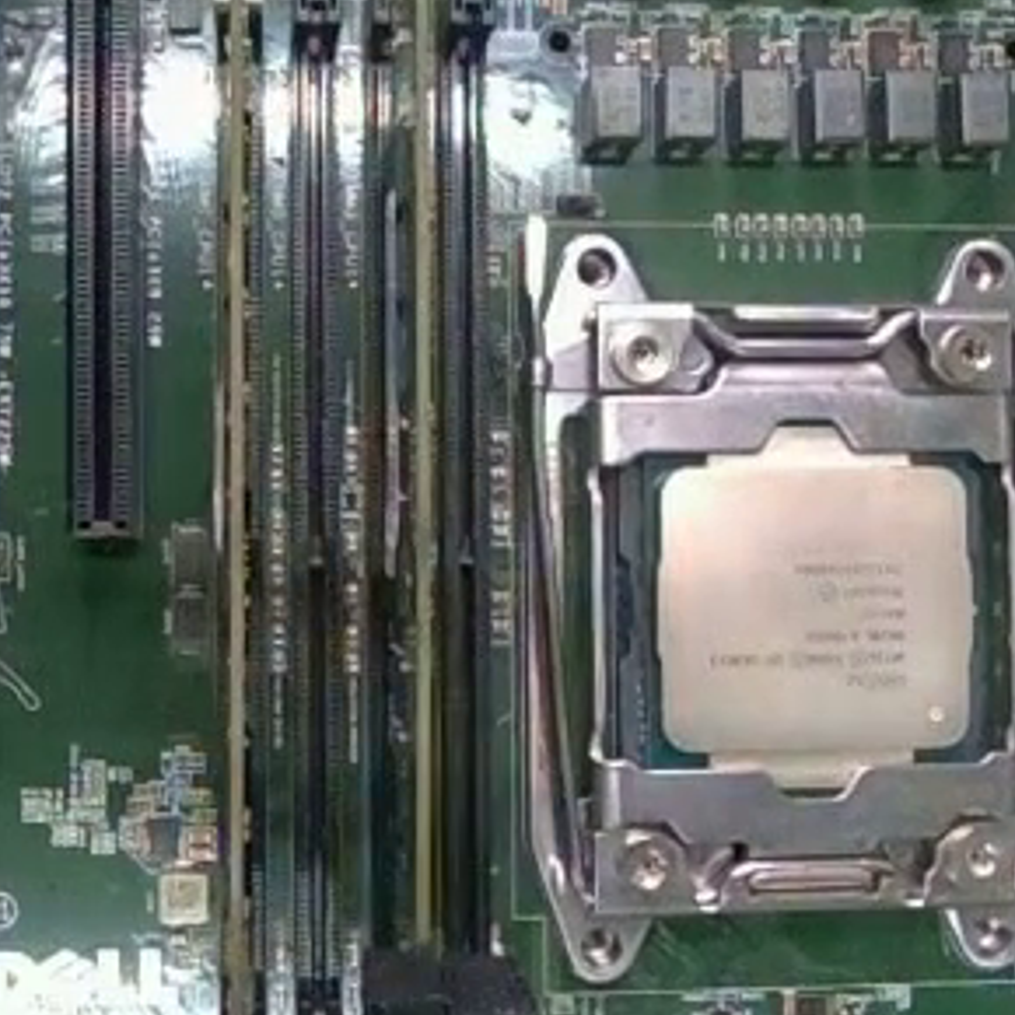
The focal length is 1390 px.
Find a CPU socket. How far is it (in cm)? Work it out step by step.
Location: (803, 691)
Opposite edges: (803, 306), (803, 908)
Size in the image = 908 - 306 = 602 px
True size: about 8.3 cm
Distance = focal length * true size / size in the image = 1390 * 8.3 / 602 = 19.2 cm
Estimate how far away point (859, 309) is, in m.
0.191
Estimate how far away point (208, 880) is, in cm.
18.9
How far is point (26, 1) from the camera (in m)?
0.190
